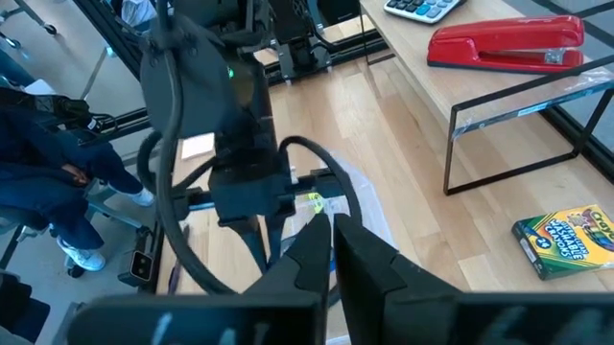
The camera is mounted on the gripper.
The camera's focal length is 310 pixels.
Operator: Would you say the yellow-green crayon box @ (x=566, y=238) is left or right of the gripper?
Robot: right
Operator: What is the projected distance from the fingertips to the yellow-green crayon box along the approach direction, in cm?
Robot: 23.4
